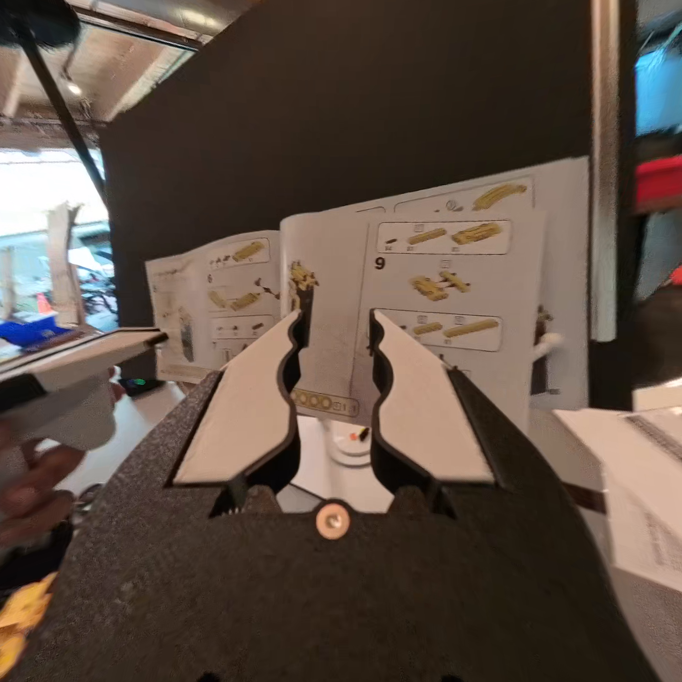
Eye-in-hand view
[request] Find the depth of the point at (444,230).
[reply] 157 mm
[request] For this image, determine the depth of the point at (178,415).
[reply] 78 mm
[request] camera to the point at (387,414) longer than camera to the point at (78,289)?
[reply] No
[request] What is the depth value of the point at (193,80)?
[reply] 244 mm
[request] In this image, which is closer: the point at (195,338) or the point at (7,29)?
[reply] The point at (195,338)
[request] Determine the distance from the point at (193,80) to the point at (387,414).
[reply] 324 mm
[request] In the actual world, the point at (7,29) is how far from the point at (178,415)?
[reply] 1984 mm
